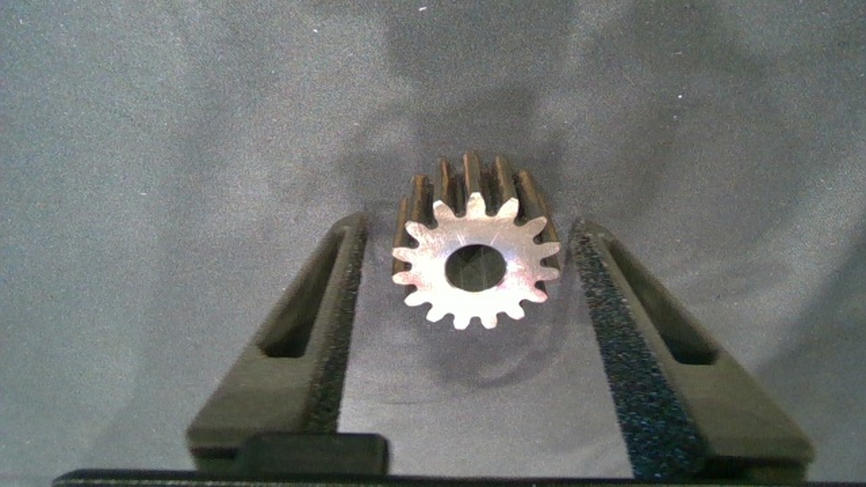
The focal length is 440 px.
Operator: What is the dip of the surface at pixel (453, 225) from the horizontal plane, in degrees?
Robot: 3°.
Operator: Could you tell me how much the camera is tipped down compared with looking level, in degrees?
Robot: 55°.
